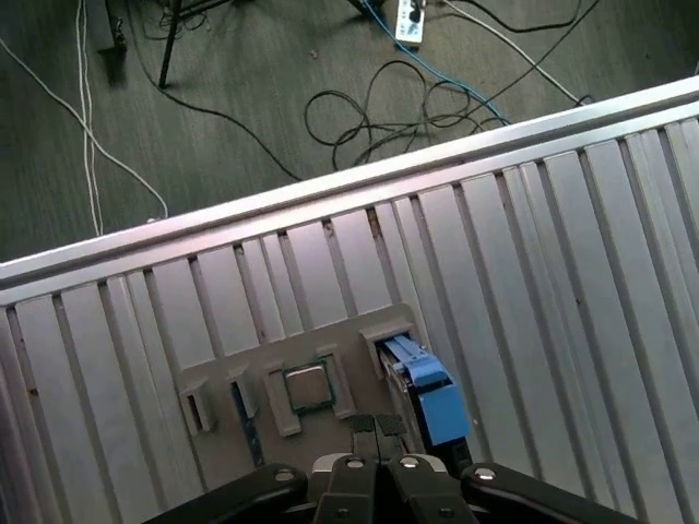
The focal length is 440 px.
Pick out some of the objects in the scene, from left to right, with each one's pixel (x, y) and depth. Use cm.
gray mounting plate: [220, 441]; 36.3 cm
black cable: [377, 135]; 124.1 cm
white power strip: [409, 33]; 123.2 cm

